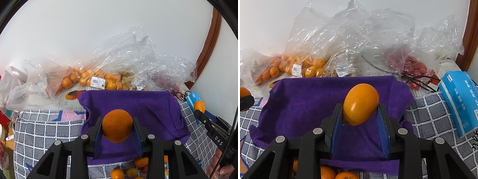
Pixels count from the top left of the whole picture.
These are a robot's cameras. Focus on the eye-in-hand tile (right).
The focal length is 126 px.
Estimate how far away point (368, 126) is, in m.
0.25
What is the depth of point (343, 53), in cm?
32.6
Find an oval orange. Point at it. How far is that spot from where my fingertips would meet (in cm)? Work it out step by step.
Where the fingertips would meet: at (360, 110), depth ≈ 12.9 cm
Oval orange: at (360, 104), depth ≈ 10.8 cm
Forward = object depth - fingertip depth = 10.8 - 12.9 = -2.1 cm
Right of the fingertips ≈ 0.0 cm
Down from the fingertips ≈ -1.1 cm
Straight-line distance = √(forward² + right² + down²) = √((-2.1)² + 0.0² + (-1.1)²) = 2.4 cm
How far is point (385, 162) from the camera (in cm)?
16.5
